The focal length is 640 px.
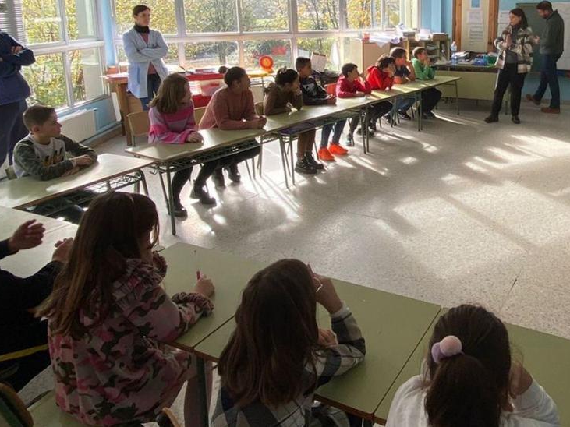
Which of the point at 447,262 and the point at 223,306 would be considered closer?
the point at 223,306

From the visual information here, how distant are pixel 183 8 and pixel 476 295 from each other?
19.2ft

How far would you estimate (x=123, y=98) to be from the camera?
7.27 m

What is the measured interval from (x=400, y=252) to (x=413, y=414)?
2.68 metres

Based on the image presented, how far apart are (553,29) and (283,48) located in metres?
3.57

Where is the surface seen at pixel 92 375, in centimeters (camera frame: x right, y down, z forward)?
(-50, 42, 168)

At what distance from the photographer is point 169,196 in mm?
4299

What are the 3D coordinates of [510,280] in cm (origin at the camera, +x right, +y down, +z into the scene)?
(126, 37, 349)

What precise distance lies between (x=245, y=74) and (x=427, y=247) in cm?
209

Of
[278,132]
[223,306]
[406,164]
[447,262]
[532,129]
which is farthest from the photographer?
[532,129]

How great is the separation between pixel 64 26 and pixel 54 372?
229 inches

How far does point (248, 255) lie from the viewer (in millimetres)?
3972

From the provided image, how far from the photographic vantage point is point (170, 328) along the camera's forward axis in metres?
1.73

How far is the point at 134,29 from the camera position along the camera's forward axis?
660cm

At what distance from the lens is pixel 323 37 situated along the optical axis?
917 centimetres

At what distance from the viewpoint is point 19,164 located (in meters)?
3.56

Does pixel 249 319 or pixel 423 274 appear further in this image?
pixel 423 274

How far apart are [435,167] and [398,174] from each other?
1.36 ft

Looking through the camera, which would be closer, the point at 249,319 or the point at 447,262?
the point at 249,319

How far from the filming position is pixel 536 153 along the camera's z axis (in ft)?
20.6

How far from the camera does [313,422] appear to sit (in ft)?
5.50

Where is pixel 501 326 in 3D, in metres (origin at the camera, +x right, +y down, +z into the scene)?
(0.45, 0.23, 1.30)

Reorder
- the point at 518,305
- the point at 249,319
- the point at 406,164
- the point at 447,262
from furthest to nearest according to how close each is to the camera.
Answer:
1. the point at 406,164
2. the point at 447,262
3. the point at 518,305
4. the point at 249,319
